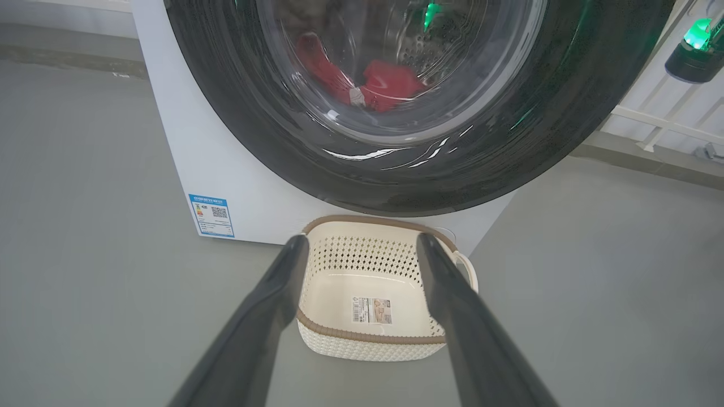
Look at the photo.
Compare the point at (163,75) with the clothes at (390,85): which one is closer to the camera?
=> The point at (163,75), it seems.
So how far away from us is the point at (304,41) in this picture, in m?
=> Approximately 0.413 m.
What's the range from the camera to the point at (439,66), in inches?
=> The point at (439,66) sits about 16.1 in away.
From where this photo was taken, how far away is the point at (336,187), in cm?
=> The point at (336,187) sits about 43.3 cm away.
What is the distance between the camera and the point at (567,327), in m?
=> Approximately 0.606 m.
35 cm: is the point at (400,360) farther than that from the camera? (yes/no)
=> yes
